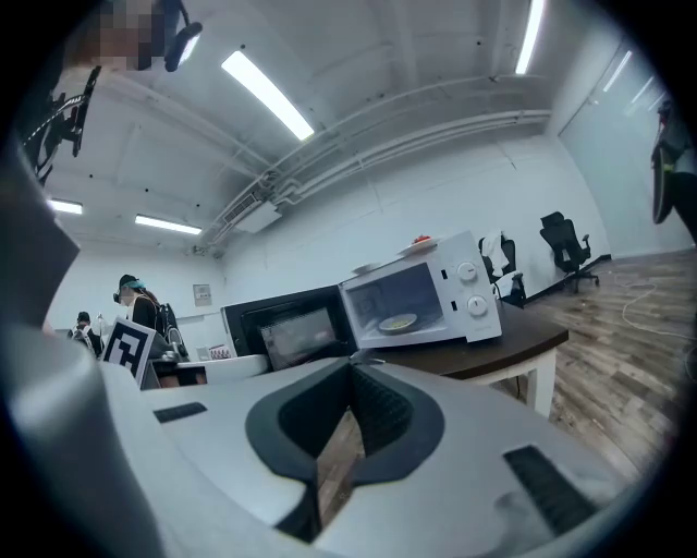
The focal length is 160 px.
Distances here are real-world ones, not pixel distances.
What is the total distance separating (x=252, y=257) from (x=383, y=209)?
3040 mm

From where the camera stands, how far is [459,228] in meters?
2.074

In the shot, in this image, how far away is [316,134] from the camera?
1644 millimetres

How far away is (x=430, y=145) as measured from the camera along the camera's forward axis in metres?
2.172

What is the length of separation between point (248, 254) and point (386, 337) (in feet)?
13.146

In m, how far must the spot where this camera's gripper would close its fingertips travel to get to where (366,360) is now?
0.405

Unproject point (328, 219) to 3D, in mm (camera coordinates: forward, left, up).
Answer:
(2804, 380, 997)

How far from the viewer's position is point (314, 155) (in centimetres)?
223.8

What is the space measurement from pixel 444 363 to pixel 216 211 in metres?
3.993

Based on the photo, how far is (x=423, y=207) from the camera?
2.262m

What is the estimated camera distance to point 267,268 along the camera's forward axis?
3.268 metres

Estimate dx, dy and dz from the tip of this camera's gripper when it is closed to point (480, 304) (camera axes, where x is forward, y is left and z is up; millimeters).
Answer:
(167, -267, -4)

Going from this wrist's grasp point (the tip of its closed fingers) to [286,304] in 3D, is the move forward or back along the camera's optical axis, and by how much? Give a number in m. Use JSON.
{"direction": "forward", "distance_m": 0.277}

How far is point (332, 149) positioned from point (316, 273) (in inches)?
81.08

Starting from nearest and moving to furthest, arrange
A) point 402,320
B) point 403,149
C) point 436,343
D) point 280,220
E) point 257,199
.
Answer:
point 436,343 → point 402,320 → point 403,149 → point 257,199 → point 280,220

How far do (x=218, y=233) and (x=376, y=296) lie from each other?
377.1cm

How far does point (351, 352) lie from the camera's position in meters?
0.496

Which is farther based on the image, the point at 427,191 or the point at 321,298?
the point at 427,191

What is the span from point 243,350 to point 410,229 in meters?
2.479

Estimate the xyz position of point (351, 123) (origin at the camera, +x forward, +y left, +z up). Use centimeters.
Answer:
(198.1, -2.1, 233.2)

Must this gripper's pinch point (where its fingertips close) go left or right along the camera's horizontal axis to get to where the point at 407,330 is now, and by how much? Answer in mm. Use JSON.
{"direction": "right", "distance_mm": 171}

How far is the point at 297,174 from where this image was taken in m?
2.542

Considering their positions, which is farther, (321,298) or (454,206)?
(454,206)

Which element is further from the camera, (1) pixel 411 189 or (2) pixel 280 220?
(2) pixel 280 220

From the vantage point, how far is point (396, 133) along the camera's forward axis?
199.7 cm

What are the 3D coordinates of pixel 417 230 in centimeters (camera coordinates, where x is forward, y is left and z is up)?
(228.5, -100.2, 67.4)

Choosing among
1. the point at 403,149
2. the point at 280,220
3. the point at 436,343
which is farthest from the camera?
the point at 280,220
